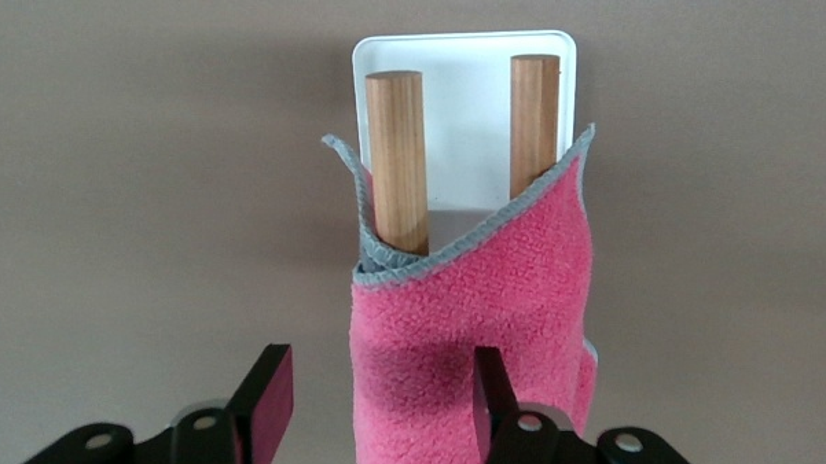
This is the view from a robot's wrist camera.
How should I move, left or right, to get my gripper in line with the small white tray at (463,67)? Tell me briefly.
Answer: For the small white tray at (463,67), it's right.
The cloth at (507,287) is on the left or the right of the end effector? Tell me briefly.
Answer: Pretty sure it's right.
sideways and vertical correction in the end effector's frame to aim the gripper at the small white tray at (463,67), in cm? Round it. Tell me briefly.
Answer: Move 3 centimeters right and 10 centimeters up.
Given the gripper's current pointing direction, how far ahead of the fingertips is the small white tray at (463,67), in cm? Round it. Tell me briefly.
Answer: 10 centimeters ahead.
